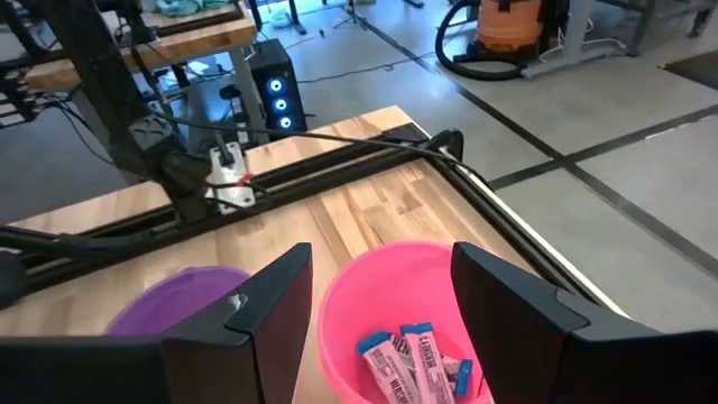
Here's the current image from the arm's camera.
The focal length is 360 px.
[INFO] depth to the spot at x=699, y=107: 204.7 centimeters
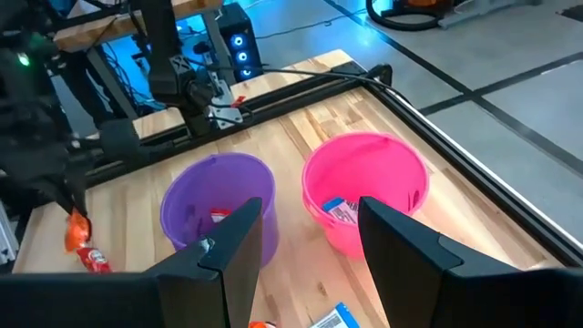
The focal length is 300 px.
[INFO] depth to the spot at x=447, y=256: 6.4 centimeters
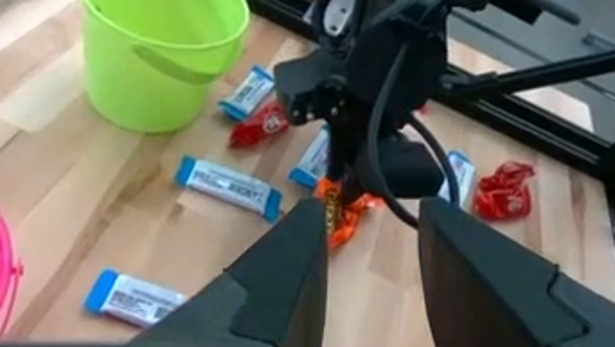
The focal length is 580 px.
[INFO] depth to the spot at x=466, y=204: 63.1 centimeters
